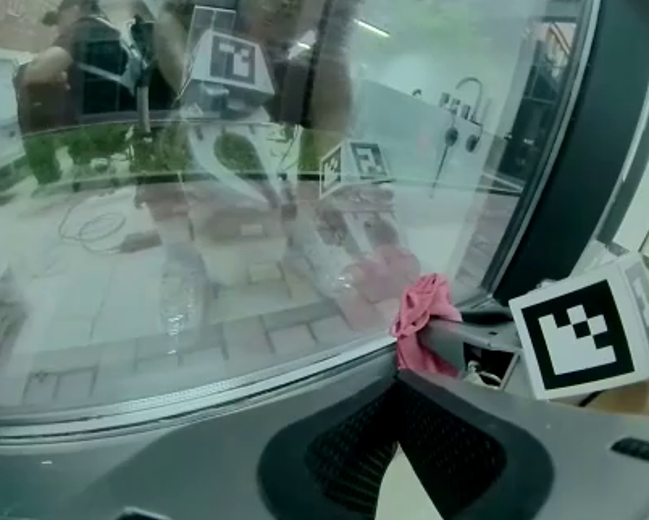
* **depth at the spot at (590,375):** 6.6 centimeters
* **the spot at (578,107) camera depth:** 18.6 centimeters
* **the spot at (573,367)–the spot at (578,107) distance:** 38.0 centimeters
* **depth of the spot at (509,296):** 34.7 centimeters
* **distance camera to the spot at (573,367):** 7.4 centimeters
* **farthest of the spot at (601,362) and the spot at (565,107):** the spot at (565,107)
